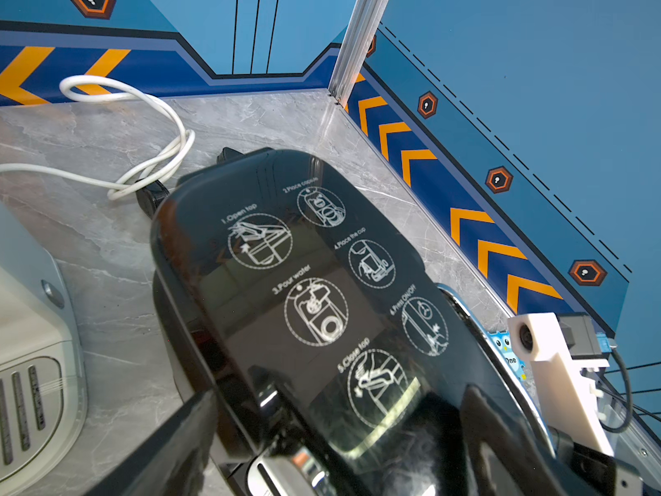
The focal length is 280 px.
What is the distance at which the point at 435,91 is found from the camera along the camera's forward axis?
53.1cm

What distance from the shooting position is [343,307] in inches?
4.09

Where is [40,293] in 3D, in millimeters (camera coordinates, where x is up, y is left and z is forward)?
(-32, 222, 221)

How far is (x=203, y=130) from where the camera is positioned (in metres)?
0.452

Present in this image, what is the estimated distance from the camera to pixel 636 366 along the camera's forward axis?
43.1cm

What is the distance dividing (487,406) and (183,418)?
8.9 cm

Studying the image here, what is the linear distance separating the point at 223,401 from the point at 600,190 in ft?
1.790

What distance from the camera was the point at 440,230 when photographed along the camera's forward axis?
0.541 m

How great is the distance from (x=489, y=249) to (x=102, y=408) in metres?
0.616

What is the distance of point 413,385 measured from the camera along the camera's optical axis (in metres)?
0.096

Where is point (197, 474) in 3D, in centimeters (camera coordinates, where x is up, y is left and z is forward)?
(-6.2, 3.8, 8.3)

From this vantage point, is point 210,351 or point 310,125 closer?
point 210,351

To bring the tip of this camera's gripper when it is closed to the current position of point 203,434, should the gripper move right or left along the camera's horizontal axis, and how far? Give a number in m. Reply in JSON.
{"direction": "left", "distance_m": 0.041}

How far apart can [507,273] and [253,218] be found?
1.885ft

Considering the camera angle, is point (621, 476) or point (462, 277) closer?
point (621, 476)

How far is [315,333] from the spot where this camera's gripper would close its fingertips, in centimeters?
2.3

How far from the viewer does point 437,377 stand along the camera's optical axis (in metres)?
0.101

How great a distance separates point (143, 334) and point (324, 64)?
0.618m

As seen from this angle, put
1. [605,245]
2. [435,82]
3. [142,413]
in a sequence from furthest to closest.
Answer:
[435,82]
[605,245]
[142,413]

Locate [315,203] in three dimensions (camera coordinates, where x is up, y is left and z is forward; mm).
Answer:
(21, 7, 136)

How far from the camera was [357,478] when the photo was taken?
8.0 centimetres

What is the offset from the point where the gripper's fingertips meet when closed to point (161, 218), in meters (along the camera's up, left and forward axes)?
(0.060, 0.069, 0.014)

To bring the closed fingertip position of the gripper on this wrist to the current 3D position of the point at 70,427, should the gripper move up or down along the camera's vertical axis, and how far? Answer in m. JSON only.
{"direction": "down", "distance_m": 0.081}

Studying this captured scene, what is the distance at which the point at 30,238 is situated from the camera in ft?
0.830

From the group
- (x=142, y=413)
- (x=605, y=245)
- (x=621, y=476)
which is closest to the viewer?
(x=621, y=476)

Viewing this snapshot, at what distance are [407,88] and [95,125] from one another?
541 mm

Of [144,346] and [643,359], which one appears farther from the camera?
[643,359]
